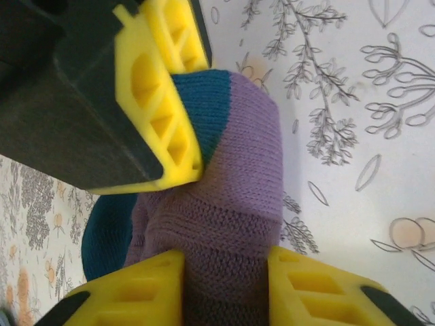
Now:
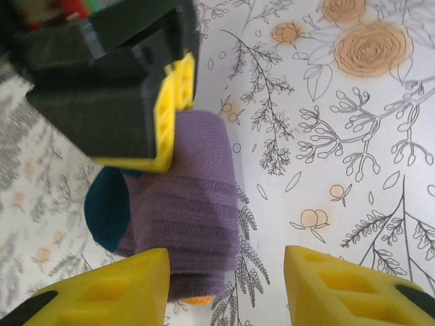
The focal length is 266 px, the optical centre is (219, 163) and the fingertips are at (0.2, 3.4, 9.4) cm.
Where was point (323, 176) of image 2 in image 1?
[422, 157]
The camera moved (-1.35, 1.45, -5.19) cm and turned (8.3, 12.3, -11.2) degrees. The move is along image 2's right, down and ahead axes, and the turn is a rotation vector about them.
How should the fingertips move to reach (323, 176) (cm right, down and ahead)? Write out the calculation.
In image 1: (422, 157)
Lens distortion: small
Corrected for the turn = (422, 157) rotated by (-8.3, -12.3, 11.2) degrees = (340, 224)
Disparity in y = 224 − 176 = 48 px
Pixels from centre = 224 − 163 = 61 px
Depth = (focal length × move down − pixels from centre × move ahead) ÷ disparity = (266 × 1.45 − 61 × (-5.19)) ÷ 48 = (385.7 − (-316.59)) ÷ 48 = 702.29 ÷ 48 = 14.6 cm
Right of the camera = (x − centre x) × depth ÷ focal length = (323 − 219) × 14.6 ÷ 266 = 5.7 cm
Down from the camera = (y − centre y) × depth ÷ focal length = (176 − 163) × 14.6 ÷ 266 = 0.7 cm
Offset = (right, down, depth) − fingertips = (5.7, 0.7, 14.6) − (0.2, 3.4, 9.4) = (5.5, -2.7, 5.2) cm
Is that point where the fingertips would close? no
